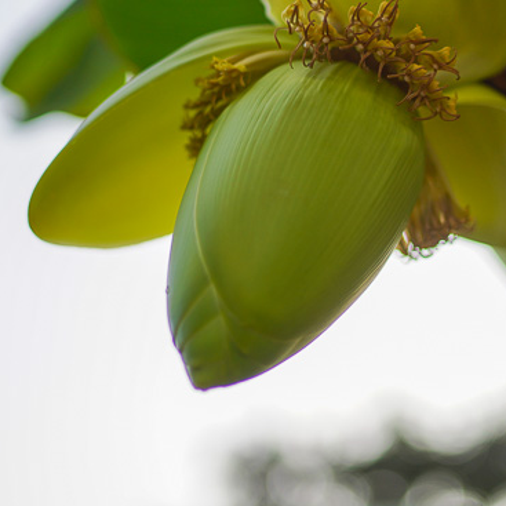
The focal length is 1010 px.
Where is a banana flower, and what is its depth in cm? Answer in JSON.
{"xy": [319, 109], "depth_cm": 43.9}
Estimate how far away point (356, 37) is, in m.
0.471
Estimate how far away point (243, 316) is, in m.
0.399
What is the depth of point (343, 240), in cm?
41.0
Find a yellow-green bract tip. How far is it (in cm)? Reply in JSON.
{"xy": [288, 215], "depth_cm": 40.4}
